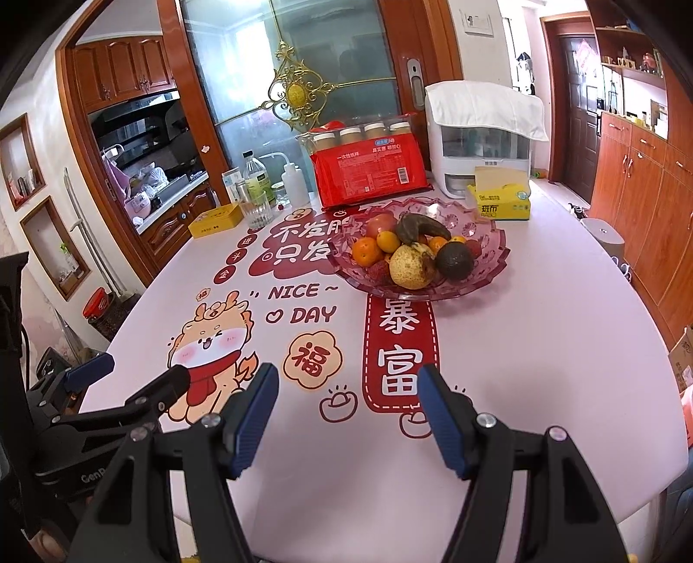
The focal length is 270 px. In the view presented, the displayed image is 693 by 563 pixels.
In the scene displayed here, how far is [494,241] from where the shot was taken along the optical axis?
0.359m

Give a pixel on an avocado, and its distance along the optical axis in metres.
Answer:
[454,261], 0.337 metres

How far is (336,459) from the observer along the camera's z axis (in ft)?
0.792

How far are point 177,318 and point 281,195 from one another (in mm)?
483

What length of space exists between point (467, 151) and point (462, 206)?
0.658 ft

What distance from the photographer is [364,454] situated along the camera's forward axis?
0.240 meters

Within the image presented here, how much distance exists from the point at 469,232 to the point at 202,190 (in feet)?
6.507

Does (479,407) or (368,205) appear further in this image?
(368,205)

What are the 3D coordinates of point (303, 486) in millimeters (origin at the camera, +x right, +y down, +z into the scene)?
(-46, 196, 224)

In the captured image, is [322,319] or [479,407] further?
[322,319]

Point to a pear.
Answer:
(410, 270)

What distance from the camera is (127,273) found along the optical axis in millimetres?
1169

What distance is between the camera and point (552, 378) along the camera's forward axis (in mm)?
242

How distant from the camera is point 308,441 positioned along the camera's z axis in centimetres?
26.1

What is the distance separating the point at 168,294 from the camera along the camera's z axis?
551mm

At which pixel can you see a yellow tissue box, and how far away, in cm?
[503,199], 46.4 cm

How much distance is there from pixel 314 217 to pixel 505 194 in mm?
467

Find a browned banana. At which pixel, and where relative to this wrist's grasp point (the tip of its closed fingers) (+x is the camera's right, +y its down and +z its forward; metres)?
(418, 228), offset (0.102, -0.138, 0.239)

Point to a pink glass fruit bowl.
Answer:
(485, 277)

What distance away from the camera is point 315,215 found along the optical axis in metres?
0.659

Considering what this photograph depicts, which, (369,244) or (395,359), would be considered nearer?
(395,359)

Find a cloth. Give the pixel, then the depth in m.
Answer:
[484, 108], 0.408 m

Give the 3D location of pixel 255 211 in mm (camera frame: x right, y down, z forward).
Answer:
(-249, -236, 661)
